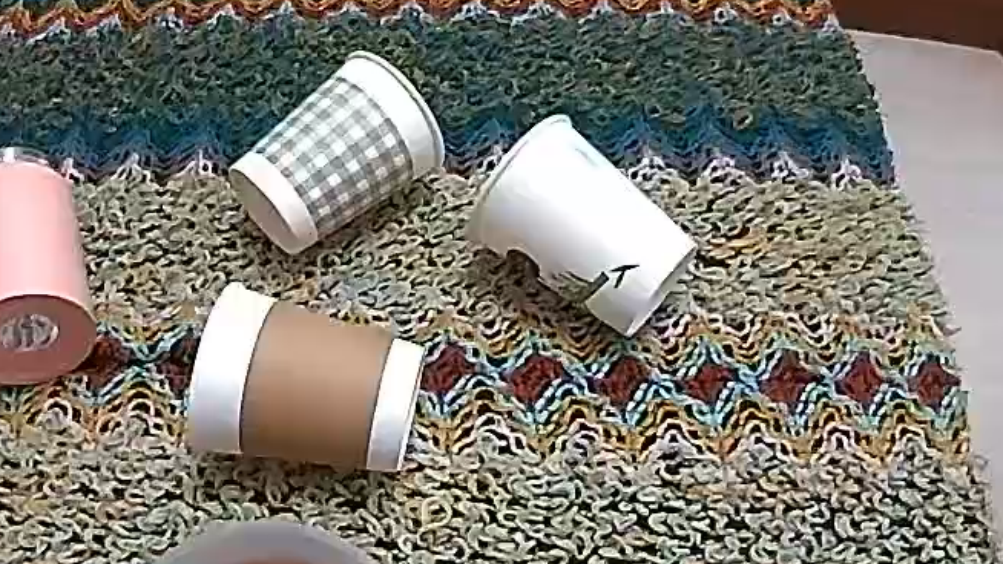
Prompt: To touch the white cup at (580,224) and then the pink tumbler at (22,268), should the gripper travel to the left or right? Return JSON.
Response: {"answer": "left"}

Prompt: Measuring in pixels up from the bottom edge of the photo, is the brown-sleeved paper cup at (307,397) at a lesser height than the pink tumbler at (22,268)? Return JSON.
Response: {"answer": "yes"}

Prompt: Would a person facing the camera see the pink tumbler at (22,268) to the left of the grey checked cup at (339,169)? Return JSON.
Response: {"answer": "no"}

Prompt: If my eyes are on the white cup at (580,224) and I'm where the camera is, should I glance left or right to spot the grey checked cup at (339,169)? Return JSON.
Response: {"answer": "left"}

